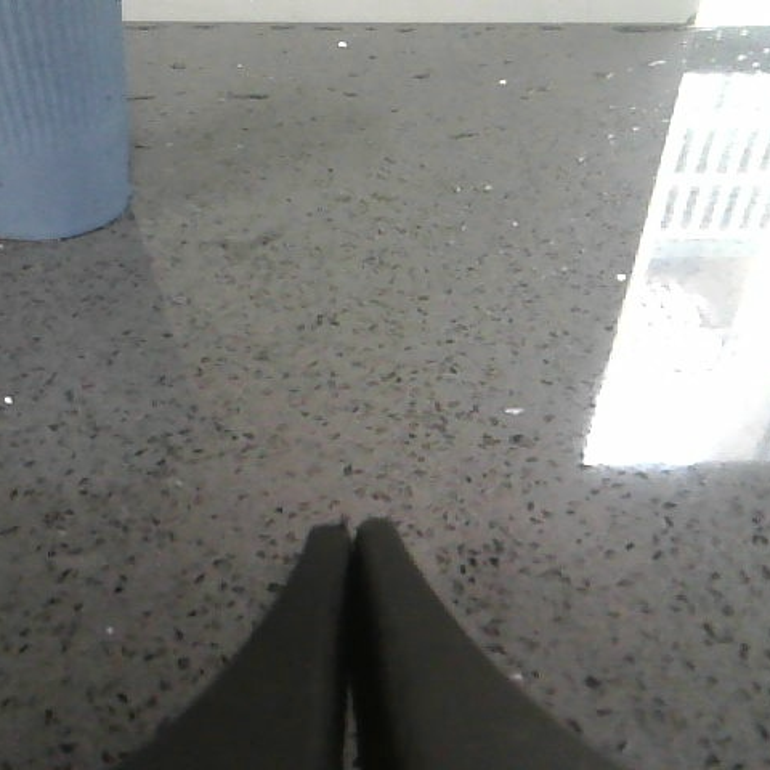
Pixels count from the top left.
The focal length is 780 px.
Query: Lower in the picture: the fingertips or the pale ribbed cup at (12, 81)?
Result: The fingertips.
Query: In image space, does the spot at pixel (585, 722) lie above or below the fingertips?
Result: Below.
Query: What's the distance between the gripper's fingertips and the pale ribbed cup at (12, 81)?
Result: 19.1 centimeters.
